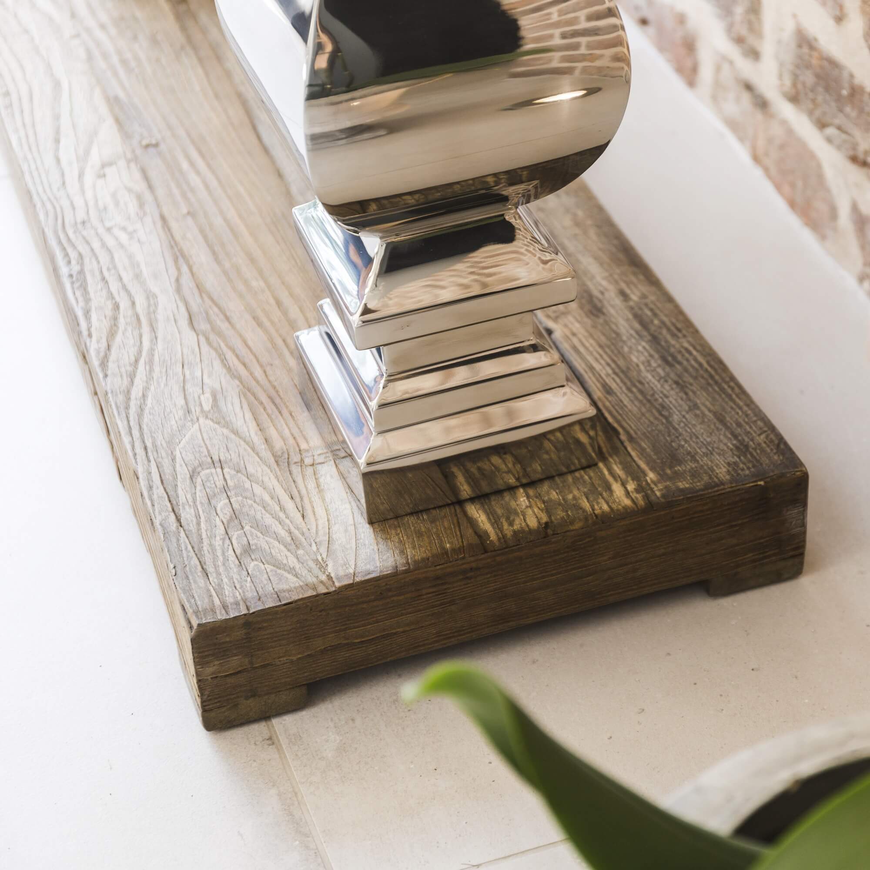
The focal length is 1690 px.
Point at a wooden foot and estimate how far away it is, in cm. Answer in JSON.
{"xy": [255, 708], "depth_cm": 101.9}
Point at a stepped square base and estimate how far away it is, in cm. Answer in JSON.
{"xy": [450, 438], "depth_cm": 102.5}
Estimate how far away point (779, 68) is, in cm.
138.4
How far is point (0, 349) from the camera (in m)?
1.307
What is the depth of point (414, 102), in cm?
89.0
